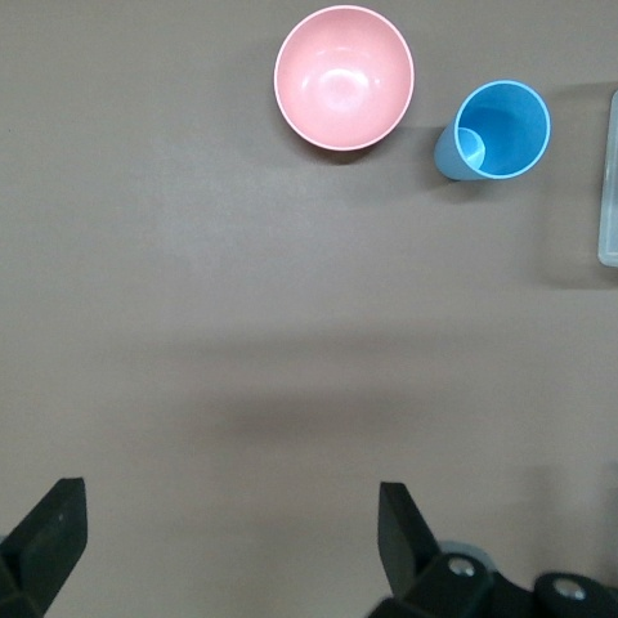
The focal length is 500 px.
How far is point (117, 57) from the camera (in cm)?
53.3
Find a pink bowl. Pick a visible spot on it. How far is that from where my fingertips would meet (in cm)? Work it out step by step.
Where the fingertips would meet: at (237, 492), depth ≈ 16.4 cm
Pink bowl: at (345, 74), depth ≈ 51.6 cm
Ahead = object depth − fingertip depth = 51.6 − 16.4 = 35.2 cm
Right of the fingertips ≈ 9.0 cm
Down from the fingertips ≈ -30.7 cm
Total distance = √(ahead² + right² + down²) = √(35.2² + 9.0² + (-30.7)²) = 47.6 cm
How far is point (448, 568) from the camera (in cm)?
10.3
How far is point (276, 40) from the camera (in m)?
0.527
